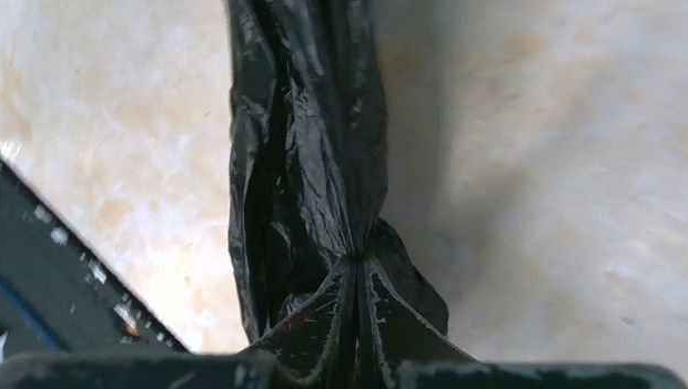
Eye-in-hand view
Q: Find out if the spot at (553, 222) is farther than 80 mm from the camera
Answer yes or no.
A: Yes
Q: Is the spot at (325, 232) nearer to the point the photo was taken from than the spot at (484, 174)? Answer yes or no.
A: Yes
Q: Please report the distance between the lens and the spot at (210, 311). Report lengths in mm. Just the number.
A: 242
Q: At what distance from the camera does the spot at (549, 161) appear (mm)? Just the number.
A: 169
Q: Depth check: is the spot at (93, 343) in front of the spot at (320, 324) from the camera's point of view? Answer yes or no.
A: No
